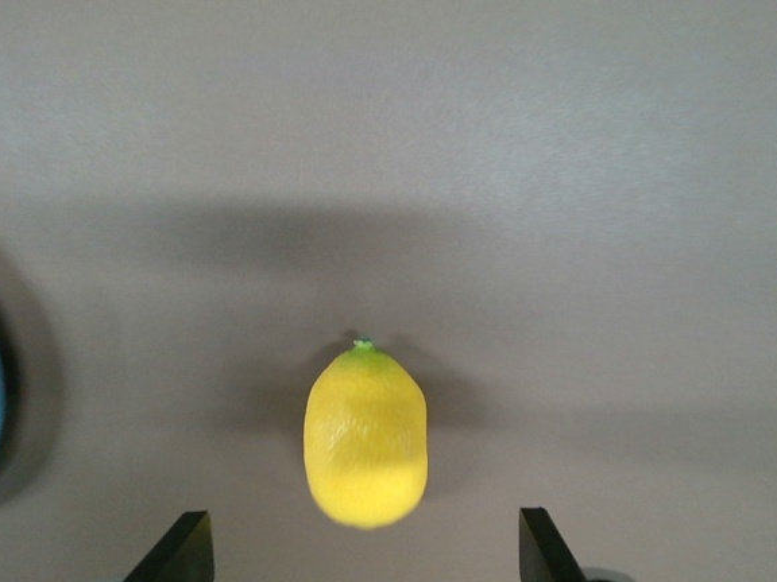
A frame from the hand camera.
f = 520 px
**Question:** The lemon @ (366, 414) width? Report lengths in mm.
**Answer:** 55 mm

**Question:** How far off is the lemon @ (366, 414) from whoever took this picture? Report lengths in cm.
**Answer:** That's 22.7 cm.

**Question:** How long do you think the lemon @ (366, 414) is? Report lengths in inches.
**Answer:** 3.5 in, roughly.

